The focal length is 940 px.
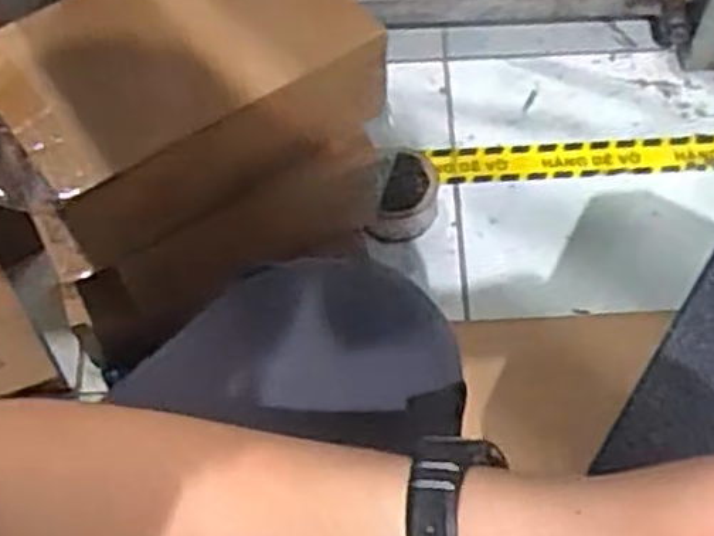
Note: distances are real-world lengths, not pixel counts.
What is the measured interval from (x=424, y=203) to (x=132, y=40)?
14.26 inches

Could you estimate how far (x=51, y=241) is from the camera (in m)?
0.792

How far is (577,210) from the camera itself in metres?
1.043

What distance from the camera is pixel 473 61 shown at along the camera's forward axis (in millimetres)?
1144

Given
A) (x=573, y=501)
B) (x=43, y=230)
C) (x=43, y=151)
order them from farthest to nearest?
(x=43, y=230) > (x=43, y=151) > (x=573, y=501)

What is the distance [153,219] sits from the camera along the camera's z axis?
787mm

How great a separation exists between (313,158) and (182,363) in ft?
1.371

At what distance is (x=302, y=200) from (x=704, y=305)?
41.4 cm

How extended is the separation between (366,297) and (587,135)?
712 millimetres

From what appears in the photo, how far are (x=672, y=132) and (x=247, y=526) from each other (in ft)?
2.878

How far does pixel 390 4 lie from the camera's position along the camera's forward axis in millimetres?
1096

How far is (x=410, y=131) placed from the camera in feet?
3.576

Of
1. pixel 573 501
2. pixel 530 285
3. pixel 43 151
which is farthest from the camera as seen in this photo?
pixel 530 285

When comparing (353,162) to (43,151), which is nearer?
(43,151)

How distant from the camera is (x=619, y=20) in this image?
111.8 centimetres

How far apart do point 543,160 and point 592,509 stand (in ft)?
2.665

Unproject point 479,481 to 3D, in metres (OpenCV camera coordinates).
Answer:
(0.042, 0.073, 0.316)

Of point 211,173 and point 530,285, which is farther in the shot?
point 530,285

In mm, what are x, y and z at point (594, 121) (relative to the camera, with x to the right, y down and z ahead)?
(271, -164, 1091)

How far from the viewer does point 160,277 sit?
830 millimetres

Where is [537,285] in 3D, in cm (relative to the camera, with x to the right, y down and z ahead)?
(19.1, 2.0, 99.3)

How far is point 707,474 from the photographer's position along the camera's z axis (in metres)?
0.289

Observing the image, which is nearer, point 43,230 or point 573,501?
point 573,501
